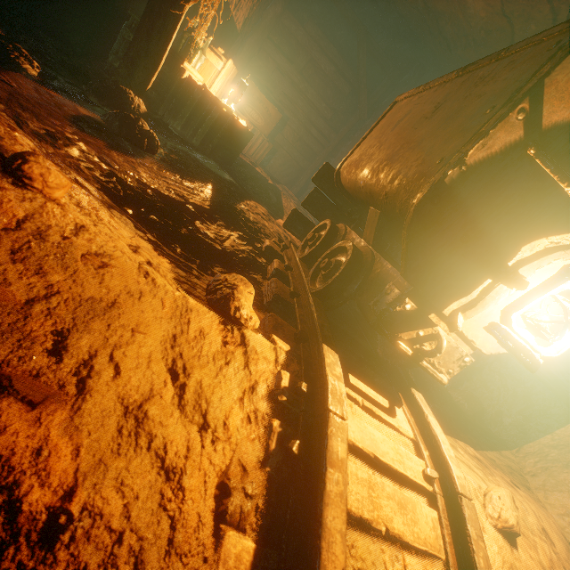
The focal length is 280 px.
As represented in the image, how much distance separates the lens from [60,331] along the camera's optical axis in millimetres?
582

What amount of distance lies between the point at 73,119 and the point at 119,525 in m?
1.99

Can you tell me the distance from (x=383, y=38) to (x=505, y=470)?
9.19m

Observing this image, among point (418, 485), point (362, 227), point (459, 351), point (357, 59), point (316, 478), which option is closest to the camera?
point (316, 478)

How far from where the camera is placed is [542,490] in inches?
85.9

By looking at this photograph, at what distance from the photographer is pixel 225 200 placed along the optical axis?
2.35 meters

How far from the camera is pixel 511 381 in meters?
3.29

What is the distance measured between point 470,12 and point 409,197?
6275 mm

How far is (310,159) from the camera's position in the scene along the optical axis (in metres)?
8.58

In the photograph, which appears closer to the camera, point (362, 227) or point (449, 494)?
point (449, 494)

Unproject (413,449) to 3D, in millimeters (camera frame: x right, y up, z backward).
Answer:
(580, -741, -1285)

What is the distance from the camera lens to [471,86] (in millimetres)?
1232

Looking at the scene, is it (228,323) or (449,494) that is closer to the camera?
(228,323)

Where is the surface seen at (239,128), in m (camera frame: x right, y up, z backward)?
(-0.58, 1.98, -3.62)

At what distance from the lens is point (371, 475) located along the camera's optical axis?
0.96 meters

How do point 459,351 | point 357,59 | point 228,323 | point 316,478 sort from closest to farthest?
point 316,478, point 228,323, point 459,351, point 357,59

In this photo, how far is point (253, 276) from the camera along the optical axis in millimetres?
1783

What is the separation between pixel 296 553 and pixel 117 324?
680mm

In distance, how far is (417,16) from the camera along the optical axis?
6.03 metres

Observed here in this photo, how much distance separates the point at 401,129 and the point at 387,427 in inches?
62.5

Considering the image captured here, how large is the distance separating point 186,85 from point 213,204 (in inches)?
79.9

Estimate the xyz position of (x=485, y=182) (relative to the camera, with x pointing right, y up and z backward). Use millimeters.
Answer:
(696, 357, -988)

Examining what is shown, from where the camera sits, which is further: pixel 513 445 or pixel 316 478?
pixel 513 445
